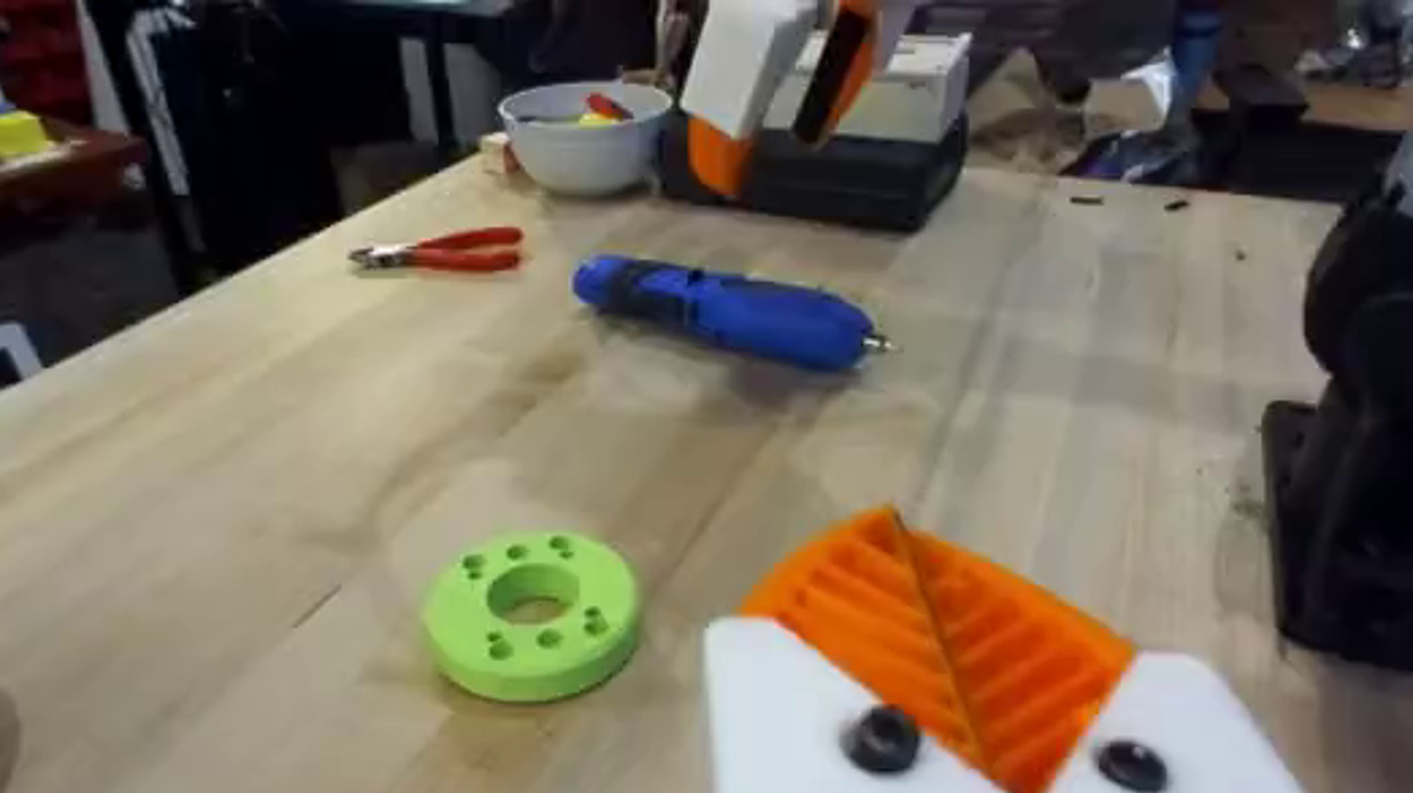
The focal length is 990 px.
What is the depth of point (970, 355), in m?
0.61
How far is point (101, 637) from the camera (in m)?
0.43
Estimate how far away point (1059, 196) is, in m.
0.84
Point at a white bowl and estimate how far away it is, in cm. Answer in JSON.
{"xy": [591, 161], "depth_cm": 83.6}
